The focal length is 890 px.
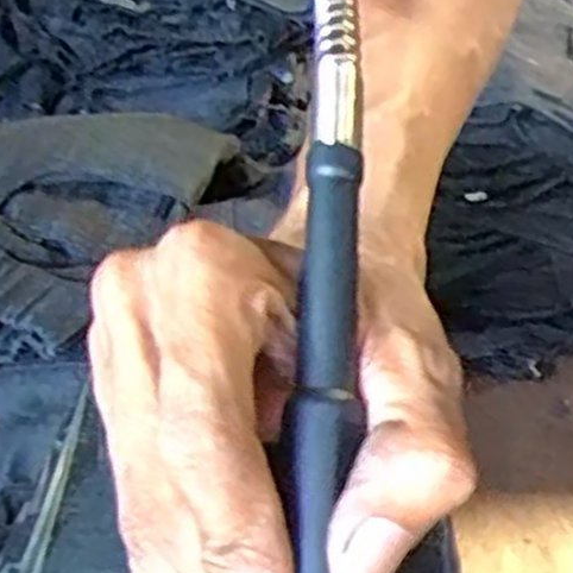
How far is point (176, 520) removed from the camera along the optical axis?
0.616 feet

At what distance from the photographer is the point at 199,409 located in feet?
0.57

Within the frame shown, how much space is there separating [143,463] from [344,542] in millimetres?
47

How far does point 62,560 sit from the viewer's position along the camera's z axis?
9.70 inches

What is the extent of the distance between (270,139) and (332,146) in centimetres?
104.2

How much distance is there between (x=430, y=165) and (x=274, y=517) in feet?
0.55

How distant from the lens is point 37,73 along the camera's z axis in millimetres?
1308

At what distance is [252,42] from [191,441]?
110.5 centimetres

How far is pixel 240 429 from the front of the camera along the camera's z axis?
6.97 inches

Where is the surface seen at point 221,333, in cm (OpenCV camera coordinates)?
(-1.4, 1.0, 18.8)

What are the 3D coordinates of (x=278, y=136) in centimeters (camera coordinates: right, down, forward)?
(-0.9, -20.2, 125.5)

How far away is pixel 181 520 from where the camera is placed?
0.19m

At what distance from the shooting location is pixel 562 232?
1.35 m

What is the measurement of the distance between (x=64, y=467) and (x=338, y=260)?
0.12 m

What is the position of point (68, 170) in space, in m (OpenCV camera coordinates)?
(-0.116, -0.060, 0.492)

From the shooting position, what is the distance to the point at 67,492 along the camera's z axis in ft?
0.88

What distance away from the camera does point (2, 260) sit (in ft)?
1.45
